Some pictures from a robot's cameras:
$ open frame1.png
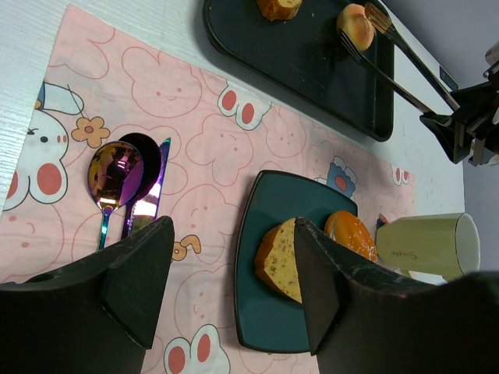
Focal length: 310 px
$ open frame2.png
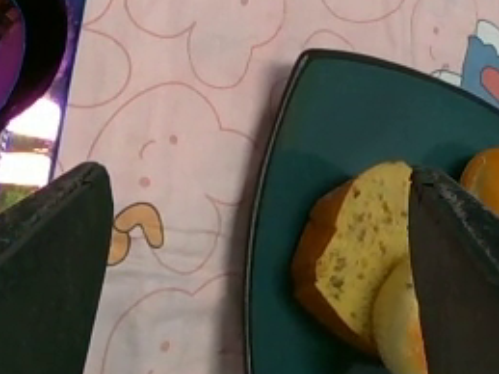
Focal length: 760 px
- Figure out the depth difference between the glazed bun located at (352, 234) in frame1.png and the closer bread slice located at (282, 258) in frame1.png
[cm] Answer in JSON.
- {"estimate_cm": 4.7}
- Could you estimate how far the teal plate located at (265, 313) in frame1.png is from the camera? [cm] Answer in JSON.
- {"estimate_cm": 29.8}
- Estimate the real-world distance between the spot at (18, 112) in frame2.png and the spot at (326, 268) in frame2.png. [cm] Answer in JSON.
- {"estimate_cm": 12.9}
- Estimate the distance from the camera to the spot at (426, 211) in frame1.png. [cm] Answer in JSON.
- {"estimate_cm": 56.6}
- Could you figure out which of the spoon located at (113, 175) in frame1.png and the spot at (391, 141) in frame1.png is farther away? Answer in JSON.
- {"estimate": "spot at (391, 141) in frame1.png"}
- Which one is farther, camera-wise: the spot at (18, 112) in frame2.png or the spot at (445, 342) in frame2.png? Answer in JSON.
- {"estimate": "spot at (18, 112) in frame2.png"}
